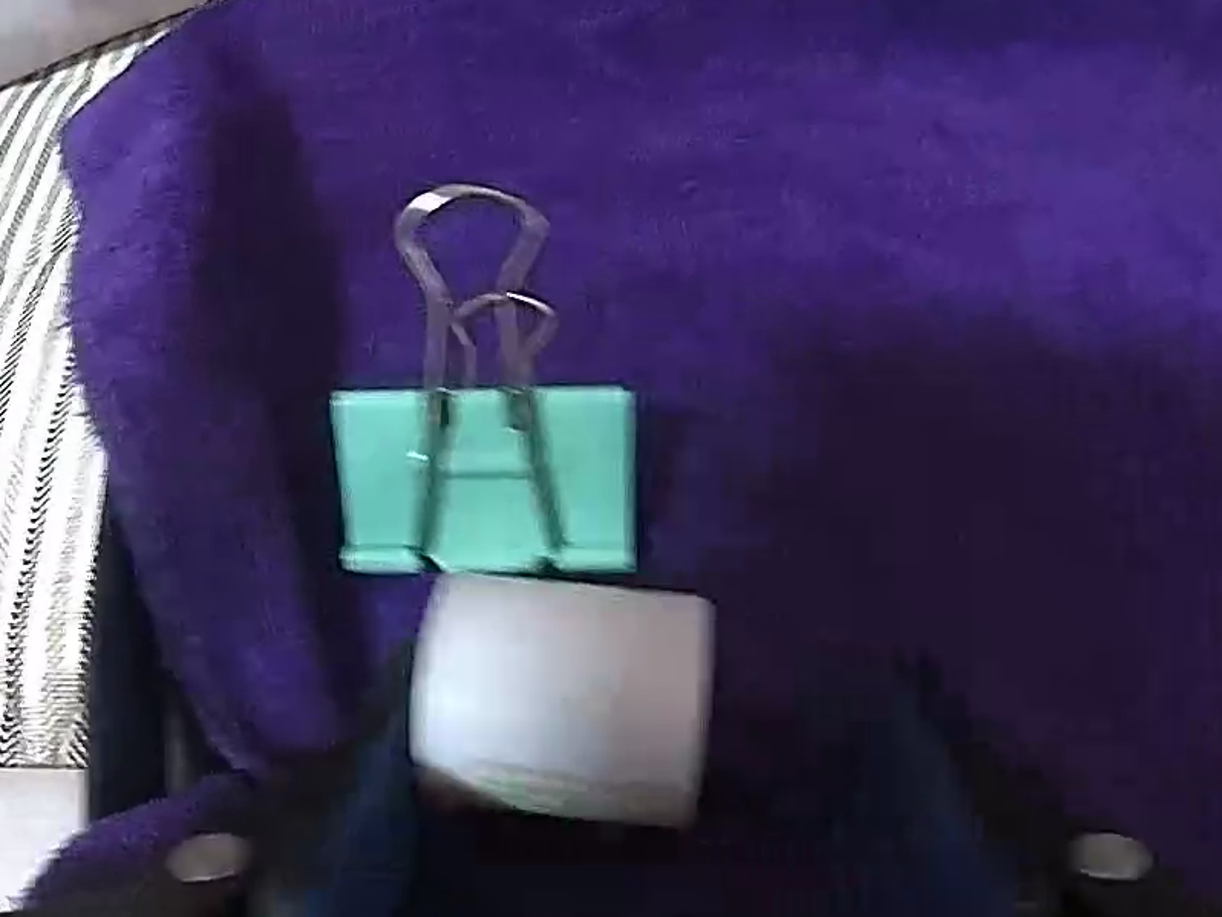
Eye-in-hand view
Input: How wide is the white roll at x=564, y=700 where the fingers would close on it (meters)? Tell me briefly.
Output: I'd estimate 0.034 metres.
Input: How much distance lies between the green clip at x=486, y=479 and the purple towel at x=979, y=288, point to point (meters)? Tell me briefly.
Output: Roughly 0.101 metres.
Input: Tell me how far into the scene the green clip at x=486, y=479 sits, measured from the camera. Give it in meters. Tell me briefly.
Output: I'd say 0.129 metres.
